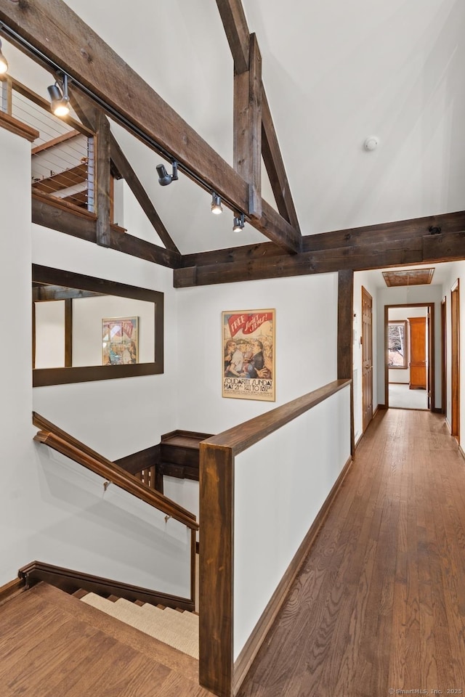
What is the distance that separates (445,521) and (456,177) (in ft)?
9.71

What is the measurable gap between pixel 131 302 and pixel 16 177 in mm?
2611

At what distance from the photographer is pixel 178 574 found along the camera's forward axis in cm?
360

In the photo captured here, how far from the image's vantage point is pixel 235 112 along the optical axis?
282cm

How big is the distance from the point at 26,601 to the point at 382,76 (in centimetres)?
432

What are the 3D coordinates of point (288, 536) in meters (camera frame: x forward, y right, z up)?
(1.99, 0.31, -1.02)

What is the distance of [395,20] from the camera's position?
2619mm

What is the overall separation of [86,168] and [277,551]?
454cm

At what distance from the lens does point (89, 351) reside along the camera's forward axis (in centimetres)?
518

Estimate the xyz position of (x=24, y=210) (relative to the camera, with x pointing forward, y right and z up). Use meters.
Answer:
(2.26, -1.28, 0.85)

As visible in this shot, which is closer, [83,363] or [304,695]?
[304,695]

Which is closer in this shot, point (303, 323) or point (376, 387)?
point (303, 323)

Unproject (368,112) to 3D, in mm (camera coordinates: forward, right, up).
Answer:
(3139, 1161, 2020)

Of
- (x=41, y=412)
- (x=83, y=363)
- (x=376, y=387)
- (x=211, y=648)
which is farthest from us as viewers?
(x=376, y=387)

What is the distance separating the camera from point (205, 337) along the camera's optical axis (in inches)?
196

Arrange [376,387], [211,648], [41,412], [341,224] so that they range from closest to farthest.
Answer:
[211,648], [41,412], [341,224], [376,387]

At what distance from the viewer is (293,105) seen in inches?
128

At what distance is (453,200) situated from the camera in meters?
3.53

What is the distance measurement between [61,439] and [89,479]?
2.15ft

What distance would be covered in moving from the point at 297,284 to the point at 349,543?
2.84m

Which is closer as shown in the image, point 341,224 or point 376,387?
point 341,224

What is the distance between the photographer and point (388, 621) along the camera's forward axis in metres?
1.73

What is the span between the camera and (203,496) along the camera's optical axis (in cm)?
134
